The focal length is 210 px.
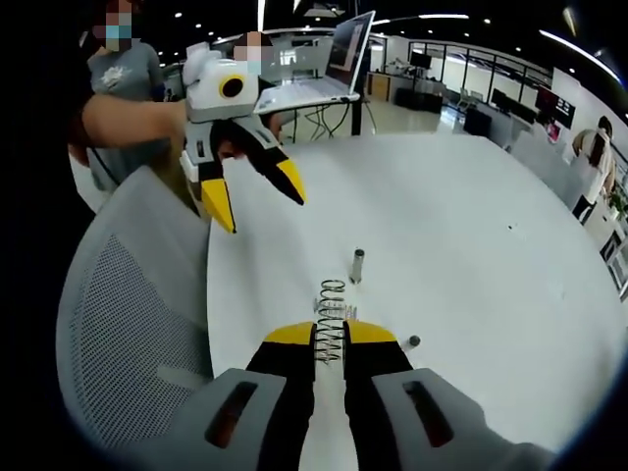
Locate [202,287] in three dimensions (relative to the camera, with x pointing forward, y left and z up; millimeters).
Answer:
(268, 183, -88)

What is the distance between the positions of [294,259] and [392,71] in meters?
6.093

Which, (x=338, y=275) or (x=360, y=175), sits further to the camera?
(x=360, y=175)

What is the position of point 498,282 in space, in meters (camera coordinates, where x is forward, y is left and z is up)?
(0.240, -0.284, -0.084)

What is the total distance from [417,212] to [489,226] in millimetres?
170

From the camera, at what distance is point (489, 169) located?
1.655ft

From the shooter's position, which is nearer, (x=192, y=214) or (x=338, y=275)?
(x=338, y=275)

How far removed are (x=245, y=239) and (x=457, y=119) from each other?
18.437ft

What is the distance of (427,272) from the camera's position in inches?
10.47

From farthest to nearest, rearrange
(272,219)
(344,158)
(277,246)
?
(344,158)
(272,219)
(277,246)

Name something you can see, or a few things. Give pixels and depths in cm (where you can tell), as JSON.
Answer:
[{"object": "spring", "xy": [331, 315], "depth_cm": 22.7}, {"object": "grey mesh chair", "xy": [128, 325]}]

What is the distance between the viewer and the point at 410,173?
17.84 inches

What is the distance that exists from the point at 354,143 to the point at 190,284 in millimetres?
539

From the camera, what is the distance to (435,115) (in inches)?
163.03

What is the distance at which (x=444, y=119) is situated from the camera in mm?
3948

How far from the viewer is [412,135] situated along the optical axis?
63.7 cm

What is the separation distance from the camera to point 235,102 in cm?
17.4

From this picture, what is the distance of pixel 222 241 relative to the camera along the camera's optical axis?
0.314 metres
